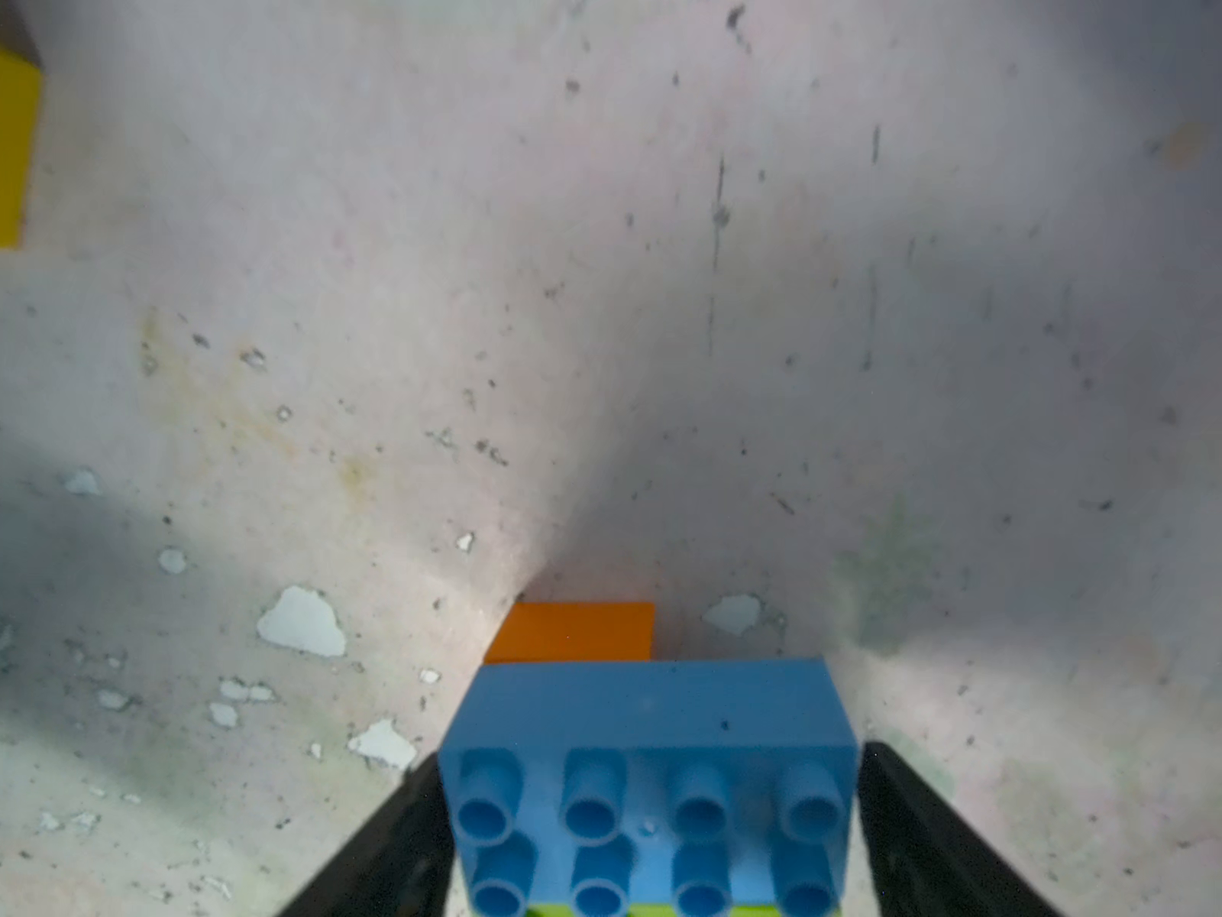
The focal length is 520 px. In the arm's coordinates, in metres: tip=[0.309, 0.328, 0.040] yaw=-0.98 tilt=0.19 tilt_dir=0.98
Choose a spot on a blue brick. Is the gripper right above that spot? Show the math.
Blue brick: at (652, 708)
Going straight down, the gripper lands at: (649, 767)
Gap right in the picture ≈ 0.001 m
Gap up in the picture ≈ 0.016 m
Picture right, in the arm's axes = (cos(yaw), sin(yaw)) = (cos(-0.98), sin(-0.98)) = (0.557, -0.830)
Picture up, in the arm's axes = (-sin(yaw), cos(yaw)) = (0.830, 0.557)
Move = gap right × picture right + gap up × picture up = 0.001 × (0.557, -0.830) + 0.016 × (0.830, 0.557) = (0.014, 0.008) m
Goal = tip + move = (0.309, 0.328) + (0.014, 0.008) = (0.323, 0.336) m
Distance to move = √(0.014² + 0.008²) = 0.016 m
Lined up (within 0.02 m)? 0.016 < 0.02, so yes
